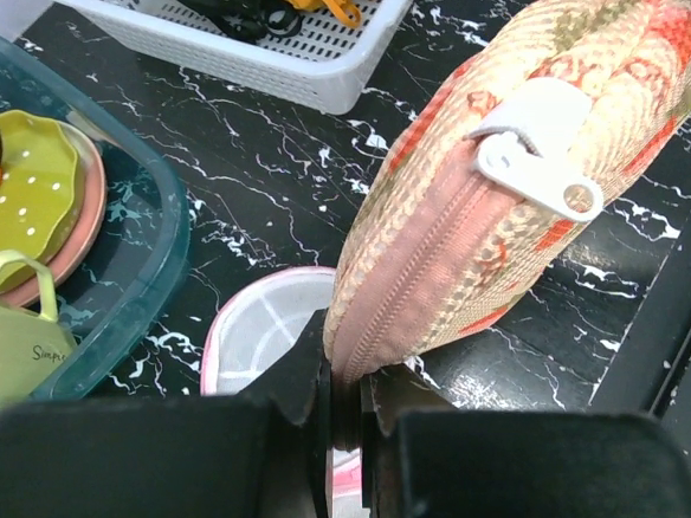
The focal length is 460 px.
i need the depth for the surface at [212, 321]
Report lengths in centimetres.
Approximately 38.5 cm.

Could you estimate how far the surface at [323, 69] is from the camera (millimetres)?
The depth is 324 mm.

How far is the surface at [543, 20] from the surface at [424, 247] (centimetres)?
That's roughly 5.8 cm.

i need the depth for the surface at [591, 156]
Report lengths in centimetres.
7.9 cm.

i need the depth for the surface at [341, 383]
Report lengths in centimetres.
The depth is 9.6 cm.

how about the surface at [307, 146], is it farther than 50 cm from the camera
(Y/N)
N

